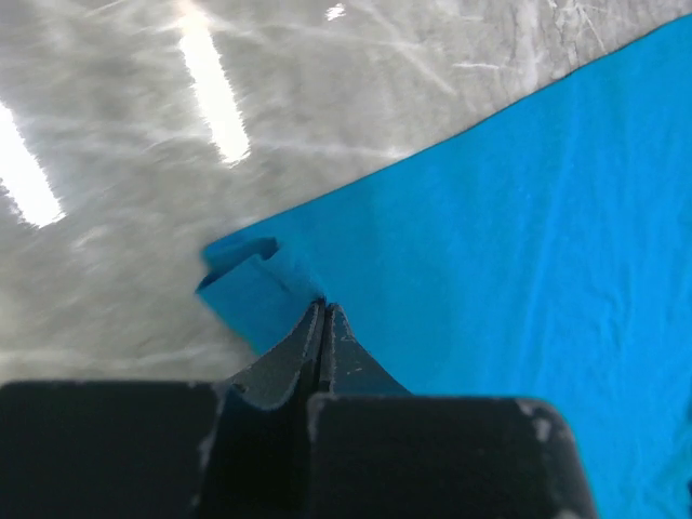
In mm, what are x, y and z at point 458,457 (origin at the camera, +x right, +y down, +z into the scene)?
(8, 14, 30)

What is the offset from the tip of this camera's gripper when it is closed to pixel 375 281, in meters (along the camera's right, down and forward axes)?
(0.023, -0.007, 0.086)

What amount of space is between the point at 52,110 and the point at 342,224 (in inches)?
5.12

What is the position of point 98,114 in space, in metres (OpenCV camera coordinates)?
(-0.097, -0.059, 0.166)

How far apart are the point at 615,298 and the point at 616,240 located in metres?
0.050

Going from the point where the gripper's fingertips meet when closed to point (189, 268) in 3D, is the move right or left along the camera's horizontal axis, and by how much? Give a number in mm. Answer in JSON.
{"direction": "left", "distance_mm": 66}

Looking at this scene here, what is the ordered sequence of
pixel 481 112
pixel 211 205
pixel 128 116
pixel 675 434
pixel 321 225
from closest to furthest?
pixel 128 116, pixel 211 205, pixel 321 225, pixel 481 112, pixel 675 434

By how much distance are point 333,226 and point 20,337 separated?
0.477 feet

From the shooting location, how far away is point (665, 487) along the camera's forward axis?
45.0 centimetres

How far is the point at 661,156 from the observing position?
30.5 centimetres

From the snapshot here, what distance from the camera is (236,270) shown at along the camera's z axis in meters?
0.192

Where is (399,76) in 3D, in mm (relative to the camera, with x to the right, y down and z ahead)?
(28, -93, 211)

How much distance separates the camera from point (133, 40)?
163 millimetres

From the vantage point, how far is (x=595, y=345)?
0.335 meters

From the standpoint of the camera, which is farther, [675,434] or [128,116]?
[675,434]

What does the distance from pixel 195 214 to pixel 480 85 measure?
16.6 centimetres

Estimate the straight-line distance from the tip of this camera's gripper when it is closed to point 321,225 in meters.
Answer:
0.073

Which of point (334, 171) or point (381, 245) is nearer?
point (334, 171)

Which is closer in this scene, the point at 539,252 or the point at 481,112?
the point at 481,112

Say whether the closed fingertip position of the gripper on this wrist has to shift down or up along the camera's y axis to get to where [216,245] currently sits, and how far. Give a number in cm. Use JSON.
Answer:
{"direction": "up", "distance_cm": 2.5}

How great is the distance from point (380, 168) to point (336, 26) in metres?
0.069

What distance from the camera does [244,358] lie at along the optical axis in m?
0.218

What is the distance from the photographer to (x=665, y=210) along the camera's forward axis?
12.79 inches

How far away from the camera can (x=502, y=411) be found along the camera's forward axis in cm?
3.3

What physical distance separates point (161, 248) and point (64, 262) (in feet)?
0.125

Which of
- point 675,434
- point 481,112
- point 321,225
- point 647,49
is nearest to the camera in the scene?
point 321,225

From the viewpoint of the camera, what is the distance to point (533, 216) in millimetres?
271
